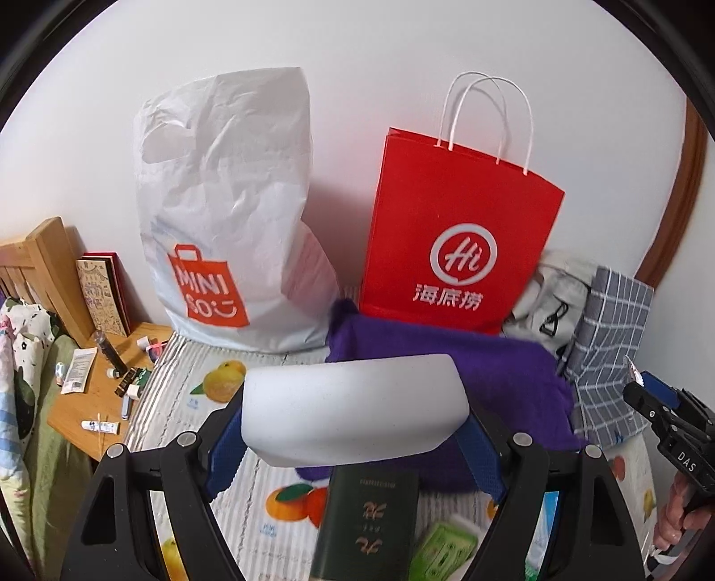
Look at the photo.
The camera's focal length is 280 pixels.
camera to the spot at <467, 94> distance pls
[a] 135 mm
[b] 1018 mm
[c] 519 mm
[d] 264 mm
Answer: [d] 264 mm
ok so the fruit-print cloth at pixel <187, 393> and the dark green box at pixel <369, 522>, which one is further away from the camera in this shot
[a] the fruit-print cloth
[b] the dark green box
Answer: [a] the fruit-print cloth
Please compare the white MINISO plastic bag at pixel <232, 213> and the red paper bag at pixel <456, 231> and say which is nearer to the camera.
[a] the white MINISO plastic bag
[b] the red paper bag
Answer: [a] the white MINISO plastic bag
From the camera's point of view, is the spot at <428, 401> more than 60 mm away?
[a] No
[b] Yes
Answer: [b] Yes
Tell me the distance between the camera and the spot at <501, 366>.
[a] 183 mm
[b] 263 mm
[c] 378 mm
Answer: [c] 378 mm
is the spot at <192, 281> further away than 100 mm from cam
[a] No
[b] Yes
Answer: [b] Yes
